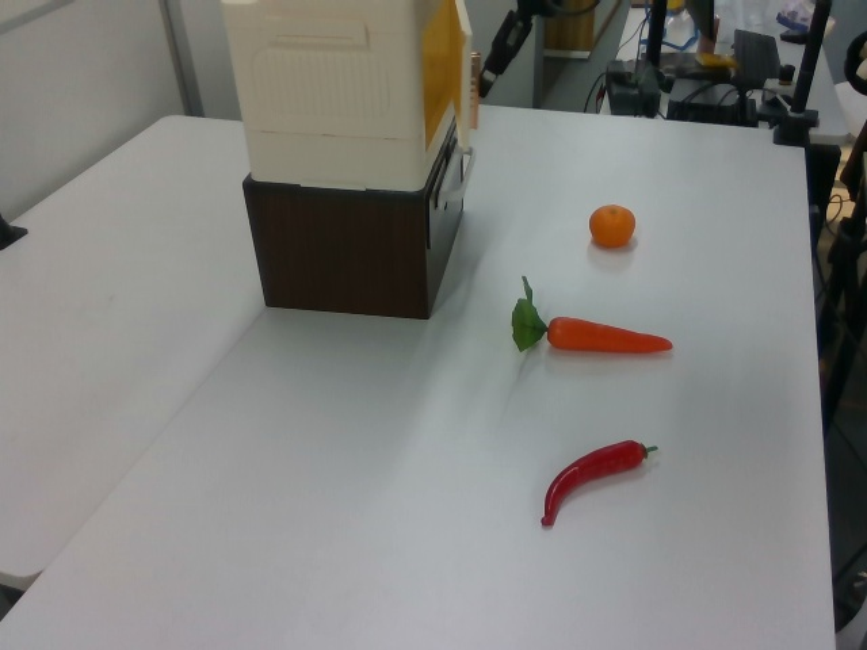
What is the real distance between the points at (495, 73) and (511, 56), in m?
0.054
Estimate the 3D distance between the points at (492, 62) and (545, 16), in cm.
8.4
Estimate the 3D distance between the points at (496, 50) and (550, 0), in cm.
8.6
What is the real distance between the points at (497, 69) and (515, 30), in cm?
5.6
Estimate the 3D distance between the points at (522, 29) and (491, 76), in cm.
8.1
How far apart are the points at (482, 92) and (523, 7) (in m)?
0.124
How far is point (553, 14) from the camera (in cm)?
101.2
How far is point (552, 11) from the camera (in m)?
1.007
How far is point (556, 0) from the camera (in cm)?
99.8
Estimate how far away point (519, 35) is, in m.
1.017
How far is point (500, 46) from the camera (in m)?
1.008
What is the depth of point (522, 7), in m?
1.000
